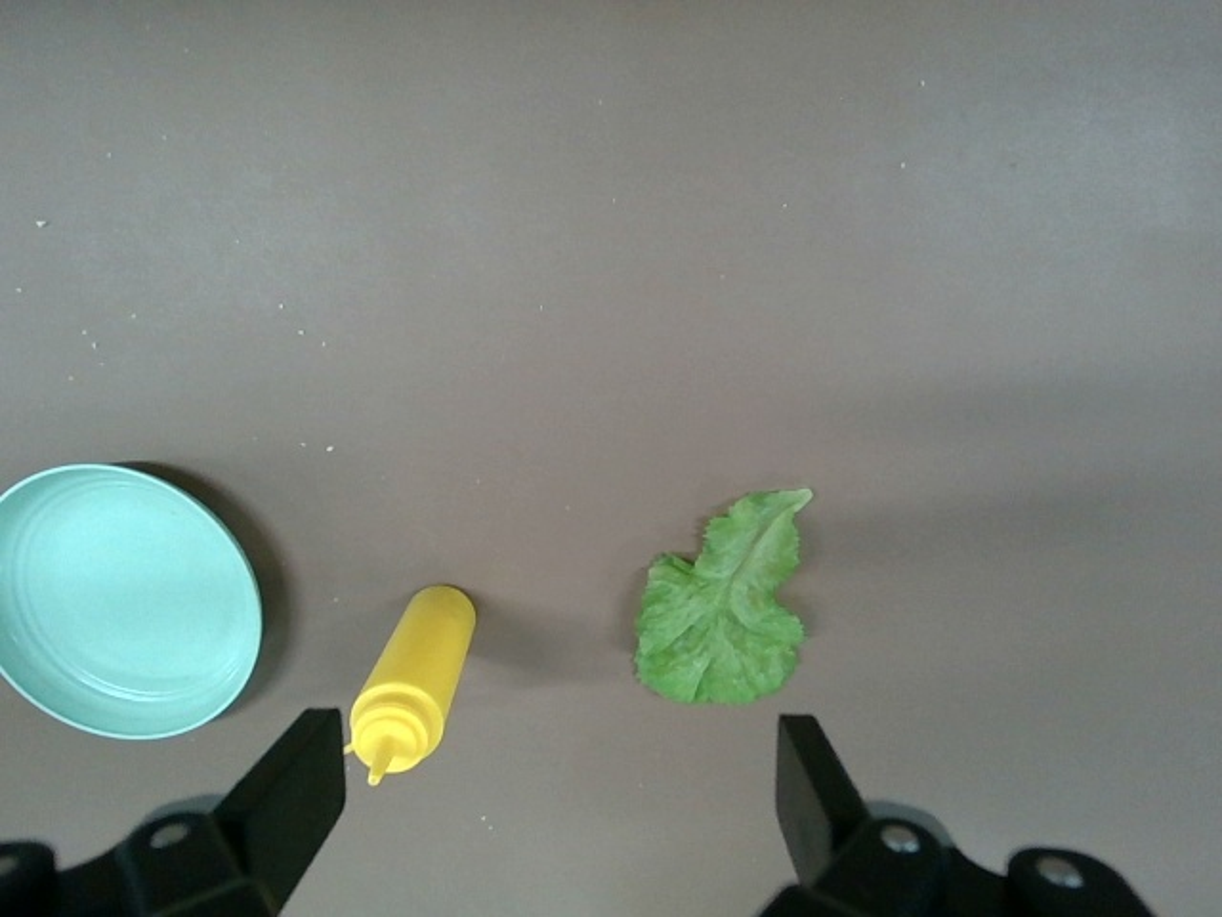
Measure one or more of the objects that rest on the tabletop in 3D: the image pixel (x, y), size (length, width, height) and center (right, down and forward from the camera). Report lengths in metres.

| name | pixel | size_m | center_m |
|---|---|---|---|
| green lettuce leaf | [713, 627] | [0.150, 0.107, 0.023] | [0.072, 0.096, 0.492] |

